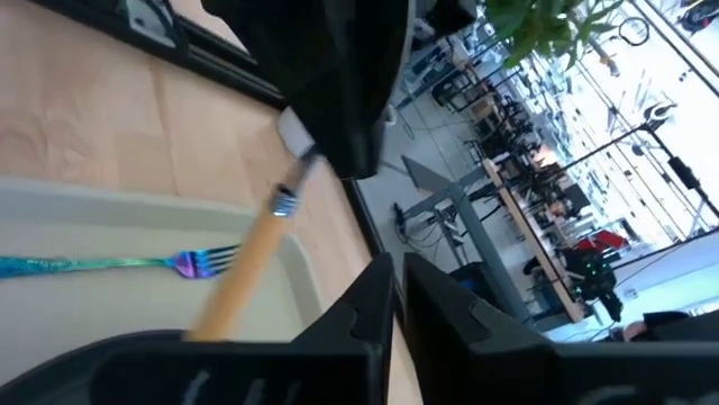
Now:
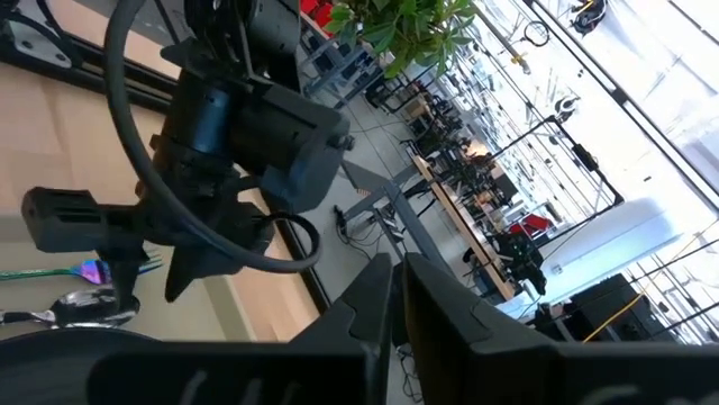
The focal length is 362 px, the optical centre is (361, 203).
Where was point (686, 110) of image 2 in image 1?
out of view
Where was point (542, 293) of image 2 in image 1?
[616, 319]
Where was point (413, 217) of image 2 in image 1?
[476, 222]
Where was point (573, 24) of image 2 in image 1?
[680, 20]
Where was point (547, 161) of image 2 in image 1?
[627, 173]
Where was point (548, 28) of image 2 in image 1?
[651, 25]
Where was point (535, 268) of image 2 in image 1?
[609, 290]
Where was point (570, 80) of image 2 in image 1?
[666, 85]
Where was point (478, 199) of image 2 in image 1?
[549, 209]
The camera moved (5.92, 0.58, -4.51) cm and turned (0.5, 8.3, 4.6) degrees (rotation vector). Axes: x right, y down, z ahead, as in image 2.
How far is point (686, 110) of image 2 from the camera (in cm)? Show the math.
Match in image 1: out of view, so can't triangulate
Estimated depth ≈ 342.4 cm
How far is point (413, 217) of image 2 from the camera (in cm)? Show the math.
Match in image 1: (476, 222)
Lens distortion: small
With the camera's turn undone = (476, 222) rotated by (-0.5, -8.3, -4.6) degrees = (422, 218)
Parallax in x = 422 - 413 = 9 px, too small to triangulate
Estimated depth ≈ 279.2 cm
